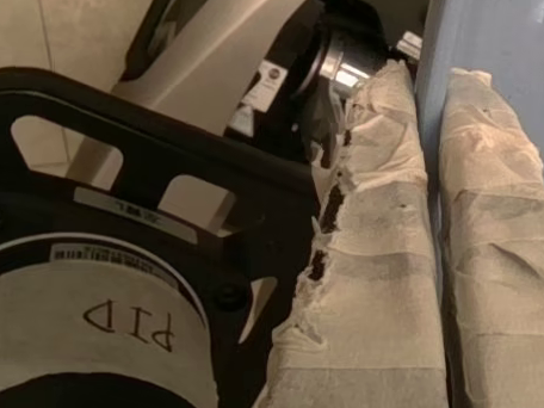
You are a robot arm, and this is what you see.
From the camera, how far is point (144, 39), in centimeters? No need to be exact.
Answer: ~90 centimeters
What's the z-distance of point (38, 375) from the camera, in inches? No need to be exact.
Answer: ~8 inches
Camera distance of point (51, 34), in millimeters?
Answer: ~1086 millimeters
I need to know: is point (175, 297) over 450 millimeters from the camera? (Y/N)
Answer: N
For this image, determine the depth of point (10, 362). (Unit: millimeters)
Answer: ~195 millimeters
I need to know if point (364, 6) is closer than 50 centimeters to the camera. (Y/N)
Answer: N
